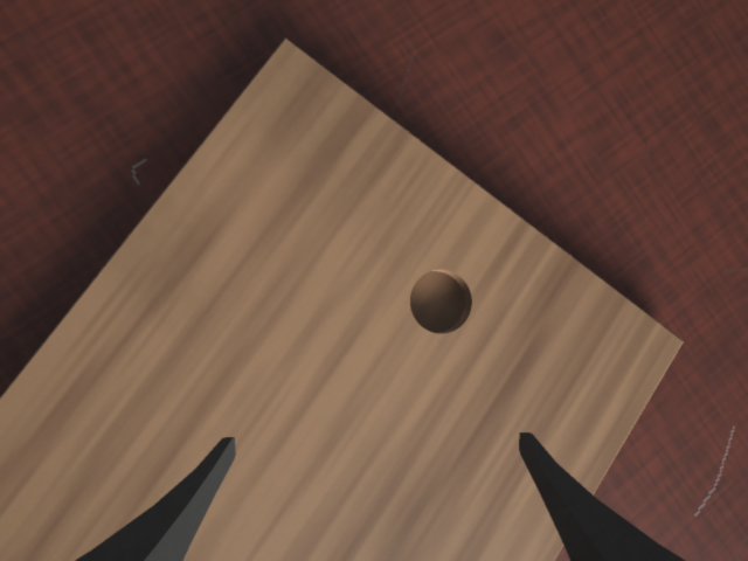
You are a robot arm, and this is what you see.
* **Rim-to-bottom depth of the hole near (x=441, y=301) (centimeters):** 0.6 cm
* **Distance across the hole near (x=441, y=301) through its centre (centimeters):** 1.8 cm
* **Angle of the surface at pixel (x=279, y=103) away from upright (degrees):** 90°
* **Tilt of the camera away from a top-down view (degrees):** 10°
